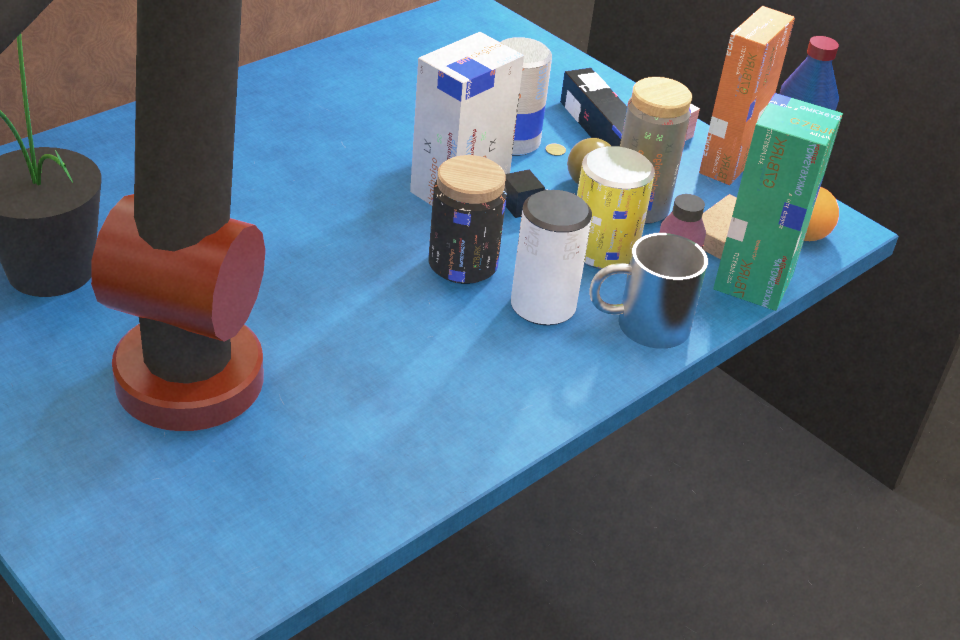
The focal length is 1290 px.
1. How much is the distance from the jar at pixel (467, 219) to the can at pixel (550, 256) (m)? Return JSON.
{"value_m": 0.10}
2. Out of the surface at (174, 24) and the mug at pixel (655, 296), which is closer in? Return JSON.
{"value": "surface at (174, 24)"}
3. Can you see whether the surface at (841, 430) or the can at pixel (550, 256) is farther from the camera? Return JSON.
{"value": "surface at (841, 430)"}
4. I'm trying to tell which is farther from the camera, the surface at (527, 143) or the surface at (669, 299). Return JSON.
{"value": "surface at (527, 143)"}
5. How far off is the jar at pixel (467, 219) from whoever took this picture (m)? Return JSON.
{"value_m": 1.25}
6. Looking at this photo, would you say the surface at (419, 507) is nearer to the camera than the surface at (750, 105)? Return JSON.
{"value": true}
7. Estimate the distance between the camera and the surface at (512, 168). Report lengths in m. Return JSON.
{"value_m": 1.48}
8. If you stretched a string from the surface at (750, 105) straight to the mug at pixel (655, 296), how long would it be (m)? Return JSON.
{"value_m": 0.32}
